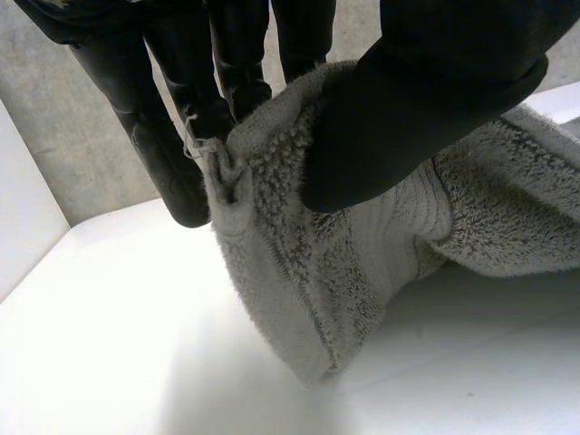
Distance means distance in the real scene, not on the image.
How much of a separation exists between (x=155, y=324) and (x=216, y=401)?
126 millimetres

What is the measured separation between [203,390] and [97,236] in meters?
0.418

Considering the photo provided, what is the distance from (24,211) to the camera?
1.783 ft

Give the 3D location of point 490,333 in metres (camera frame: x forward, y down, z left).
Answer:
(0.229, 0.073, -0.130)

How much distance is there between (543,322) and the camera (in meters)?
0.225

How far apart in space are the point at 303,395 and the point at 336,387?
0.074 feet

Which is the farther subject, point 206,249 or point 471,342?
point 206,249

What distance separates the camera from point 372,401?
0.209 m

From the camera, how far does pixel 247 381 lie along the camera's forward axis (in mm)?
253

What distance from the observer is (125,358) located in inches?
12.11

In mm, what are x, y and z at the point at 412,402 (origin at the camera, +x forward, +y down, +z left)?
(201, 104, -69)

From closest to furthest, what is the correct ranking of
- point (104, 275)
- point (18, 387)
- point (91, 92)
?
point (18, 387)
point (104, 275)
point (91, 92)

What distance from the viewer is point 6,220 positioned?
19.71 inches

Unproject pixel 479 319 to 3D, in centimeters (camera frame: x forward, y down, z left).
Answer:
(24.1, 6.7, -12.9)

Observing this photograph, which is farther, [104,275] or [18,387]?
[104,275]

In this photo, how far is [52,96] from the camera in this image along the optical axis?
0.586 m

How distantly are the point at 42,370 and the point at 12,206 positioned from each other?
0.317m

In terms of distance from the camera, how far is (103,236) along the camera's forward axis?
1.870 ft

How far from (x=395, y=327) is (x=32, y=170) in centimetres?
63.3

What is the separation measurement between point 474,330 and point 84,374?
1.018 ft

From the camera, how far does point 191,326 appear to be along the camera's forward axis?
12.81 inches

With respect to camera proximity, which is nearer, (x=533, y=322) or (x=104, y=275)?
(x=533, y=322)

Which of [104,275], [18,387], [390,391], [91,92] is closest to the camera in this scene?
[390,391]
